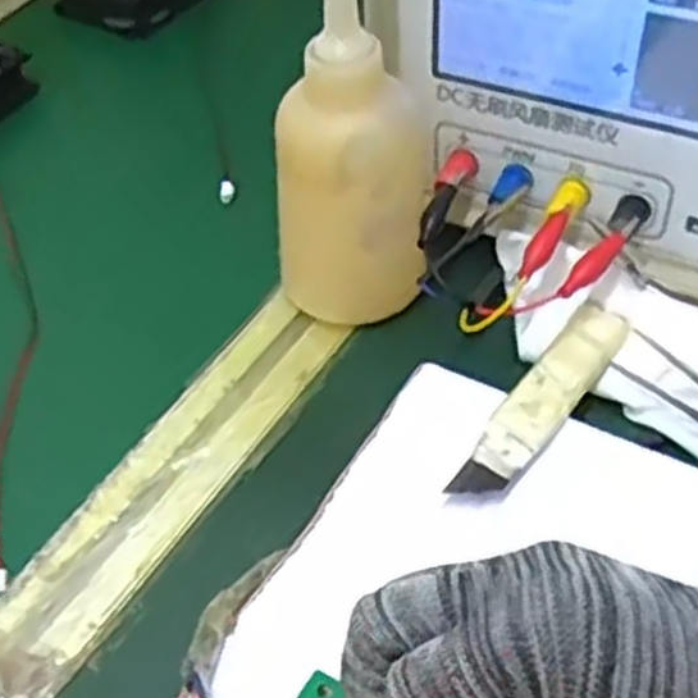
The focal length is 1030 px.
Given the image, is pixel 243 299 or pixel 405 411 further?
pixel 243 299

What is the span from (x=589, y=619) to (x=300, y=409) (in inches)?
7.54

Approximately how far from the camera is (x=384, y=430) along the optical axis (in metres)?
0.380

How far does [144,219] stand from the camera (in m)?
0.588

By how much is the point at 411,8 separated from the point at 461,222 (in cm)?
9.4

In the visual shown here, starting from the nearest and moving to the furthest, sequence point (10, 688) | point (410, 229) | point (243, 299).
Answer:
point (10, 688), point (410, 229), point (243, 299)

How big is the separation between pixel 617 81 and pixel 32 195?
1.148 feet

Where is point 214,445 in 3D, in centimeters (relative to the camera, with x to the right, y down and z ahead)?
(-5.4, 3.8, 40.5)

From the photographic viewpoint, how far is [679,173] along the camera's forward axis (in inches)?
15.94

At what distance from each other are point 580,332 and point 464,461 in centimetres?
8.1

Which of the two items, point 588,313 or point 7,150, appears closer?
point 588,313

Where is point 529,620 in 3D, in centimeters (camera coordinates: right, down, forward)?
(4.3, 6.5, 24.6)

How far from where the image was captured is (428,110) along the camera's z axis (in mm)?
441

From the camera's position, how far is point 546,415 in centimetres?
37.6

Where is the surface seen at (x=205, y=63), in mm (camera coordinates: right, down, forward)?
(-84, -165, 604)

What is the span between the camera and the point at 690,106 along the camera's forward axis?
15.22 inches

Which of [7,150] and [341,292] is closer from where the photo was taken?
[341,292]

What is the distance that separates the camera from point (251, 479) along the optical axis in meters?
0.394

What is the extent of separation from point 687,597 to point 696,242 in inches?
7.78

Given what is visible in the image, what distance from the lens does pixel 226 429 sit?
1.347ft

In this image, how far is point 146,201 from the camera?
0.587 meters

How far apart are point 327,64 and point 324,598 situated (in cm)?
19.2

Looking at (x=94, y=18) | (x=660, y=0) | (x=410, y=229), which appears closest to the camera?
(x=660, y=0)
